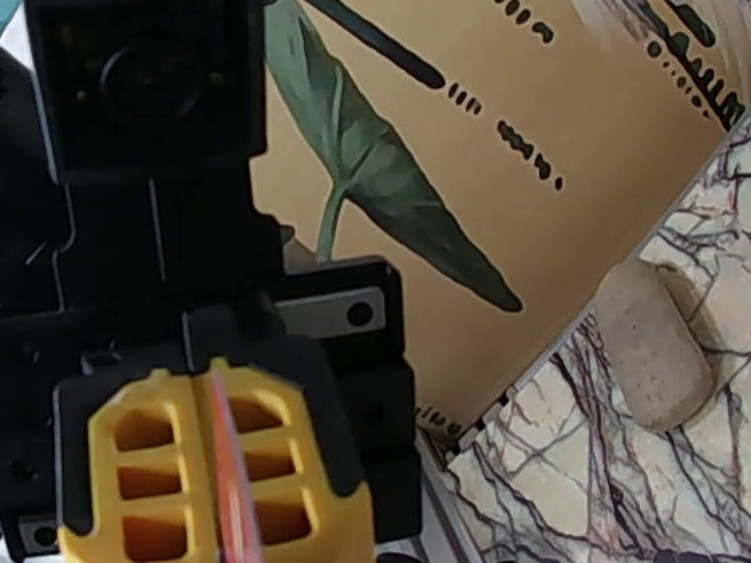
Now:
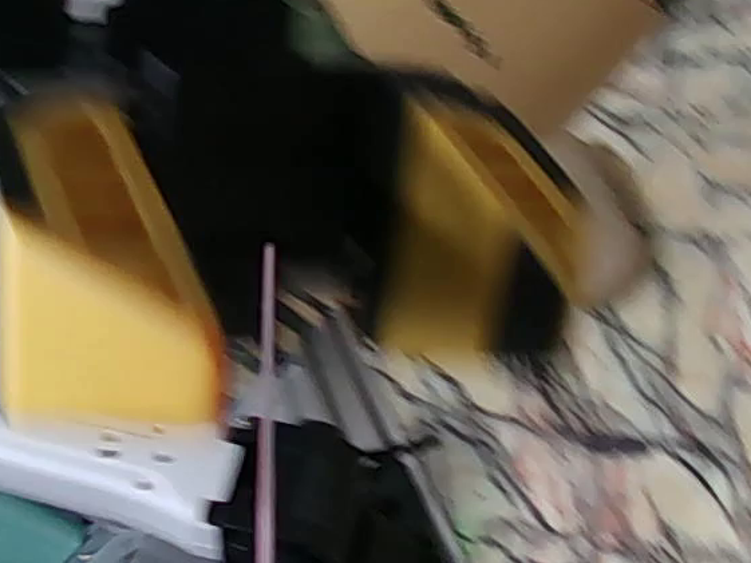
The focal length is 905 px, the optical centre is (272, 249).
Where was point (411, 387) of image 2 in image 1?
[489, 510]
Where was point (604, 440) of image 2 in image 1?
[672, 558]
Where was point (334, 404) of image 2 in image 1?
[418, 534]
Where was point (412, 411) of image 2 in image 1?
[490, 534]
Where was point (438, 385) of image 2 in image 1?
[514, 508]
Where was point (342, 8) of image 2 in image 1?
[412, 140]
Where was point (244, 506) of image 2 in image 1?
out of view
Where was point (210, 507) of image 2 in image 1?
out of view
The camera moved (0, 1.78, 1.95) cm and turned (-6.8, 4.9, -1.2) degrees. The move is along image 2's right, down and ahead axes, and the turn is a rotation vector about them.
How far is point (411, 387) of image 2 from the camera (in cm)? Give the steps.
In image 1: (489, 510)
Lens distortion: too large to triangulate
Estimated depth ≈ 65.2 cm
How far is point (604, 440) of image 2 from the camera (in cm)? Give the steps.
In image 1: (672, 558)
Lens distortion: too large to triangulate
Estimated depth ≈ 48.2 cm
